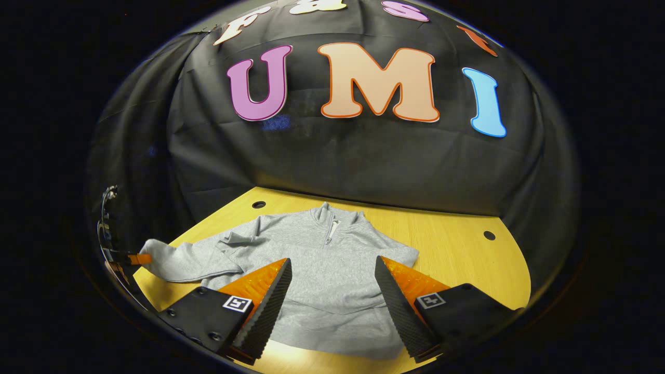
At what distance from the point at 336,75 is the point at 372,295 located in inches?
24.66

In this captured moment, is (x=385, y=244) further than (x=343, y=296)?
Yes

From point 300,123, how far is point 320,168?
0.618ft

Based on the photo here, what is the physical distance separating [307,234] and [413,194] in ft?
1.243

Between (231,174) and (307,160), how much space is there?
358mm

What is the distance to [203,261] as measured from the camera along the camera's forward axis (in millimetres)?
292

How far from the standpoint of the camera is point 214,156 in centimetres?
55.3

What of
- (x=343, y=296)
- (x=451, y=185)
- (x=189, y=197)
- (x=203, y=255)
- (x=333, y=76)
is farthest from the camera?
(x=189, y=197)

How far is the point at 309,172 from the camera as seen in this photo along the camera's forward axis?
59.9 centimetres

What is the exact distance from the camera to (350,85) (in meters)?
0.406

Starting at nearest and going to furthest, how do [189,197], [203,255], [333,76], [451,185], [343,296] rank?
[343,296] → [203,255] → [333,76] → [451,185] → [189,197]

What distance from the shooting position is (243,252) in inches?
13.49

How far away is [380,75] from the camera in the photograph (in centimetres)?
37.0

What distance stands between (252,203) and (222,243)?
27.8cm

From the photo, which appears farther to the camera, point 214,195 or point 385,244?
point 214,195

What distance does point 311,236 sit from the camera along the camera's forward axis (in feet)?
1.442

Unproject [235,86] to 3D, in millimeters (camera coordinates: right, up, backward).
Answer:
(-344, 419, -397)

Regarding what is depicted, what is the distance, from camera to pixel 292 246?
15.52 inches

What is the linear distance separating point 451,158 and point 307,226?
523 mm

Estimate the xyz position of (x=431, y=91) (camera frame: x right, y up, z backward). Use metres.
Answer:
(0.308, 0.352, -0.360)

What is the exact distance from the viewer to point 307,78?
41.1cm

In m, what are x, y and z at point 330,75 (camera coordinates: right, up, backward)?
(-0.007, 0.403, -0.393)

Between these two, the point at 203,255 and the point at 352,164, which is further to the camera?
the point at 352,164
